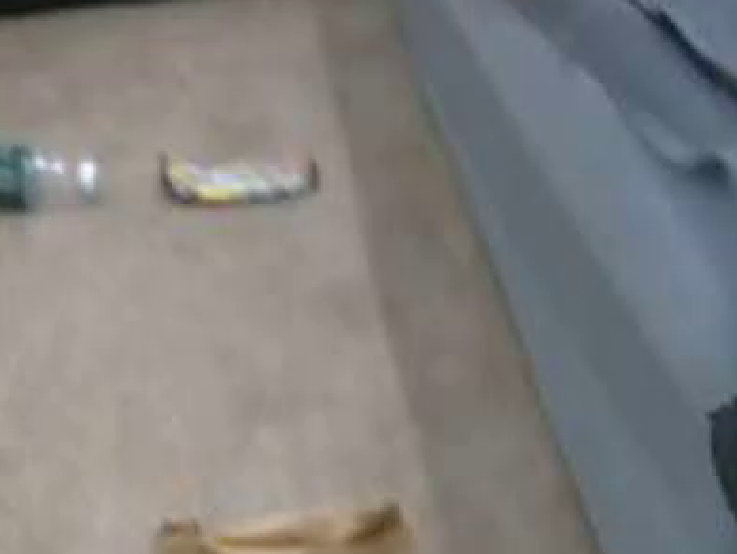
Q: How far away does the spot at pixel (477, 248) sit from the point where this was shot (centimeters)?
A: 107.6 centimetres
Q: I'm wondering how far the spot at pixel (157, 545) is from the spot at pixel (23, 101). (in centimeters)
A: 99.5 centimetres
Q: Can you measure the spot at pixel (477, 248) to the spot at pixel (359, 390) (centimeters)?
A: 25.4 centimetres
